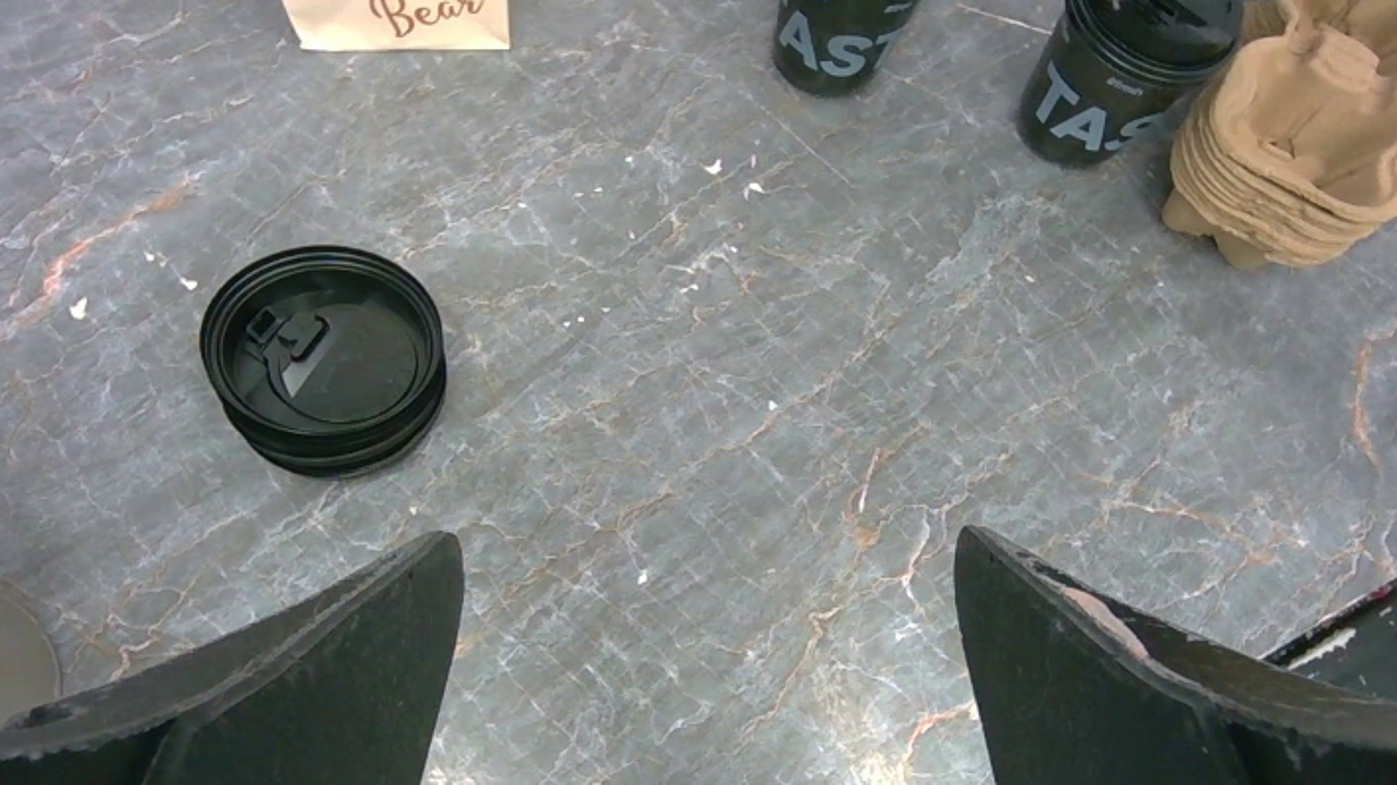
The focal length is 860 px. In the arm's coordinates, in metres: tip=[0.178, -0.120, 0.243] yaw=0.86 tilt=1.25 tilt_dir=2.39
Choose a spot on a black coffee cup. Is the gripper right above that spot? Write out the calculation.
Black coffee cup: pixel (1135, 50)
Spot straight below the gripper: (640, 682)
Error right in the picture ≈ 0.224 m
Error up in the picture ≈ 0.284 m
Picture right, in the arm's axes = (cos(yaw), sin(yaw)) = (cos(0.86), sin(0.86)) = (0.652, 0.758)
Picture up, in the arm's axes = (-sin(yaw), cos(yaw)) = (-0.758, 0.652)
Move = error right × picture right + error up × picture up = 0.224 × (0.652, 0.758) + 0.284 × (-0.758, 0.652) = (-0.069, 0.355) m
Goal = tip + move = (0.178, -0.120) + (-0.069, 0.355) = (0.109, 0.235) m
Length of the move = √((-0.069)² + 0.355²) = 0.362 m
Lined up (within 0.02 m)? 0.362 ≥ 0.02, so no
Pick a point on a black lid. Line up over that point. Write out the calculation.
Black lid: pixel (322, 320)
Spot straight below the gripper: (640, 682)
Error right in the picture ≈ -0.141 m
Error up in the picture ≈ 0.144 m
Picture right, in the arm's axes = (cos(yaw), sin(yaw)) = (cos(0.86), sin(0.86)) = (0.652, 0.758)
Picture up, in the arm's axes = (-sin(yaw), cos(yaw)) = (-0.758, 0.652)
Move = error right × picture right + error up × picture up = -0.141 × (0.652, 0.758) + 0.144 × (-0.758, 0.652) = (-0.201, -0.013) m
Goal = tip + move = (0.178, -0.120) + (-0.201, -0.013) = (-0.023, -0.133) m
Length of the move = √((-0.201)² + (-0.013)²) = 0.201 m
Lined up before moving (within 0.02 m)? 0.201 ≥ 0.02, so no
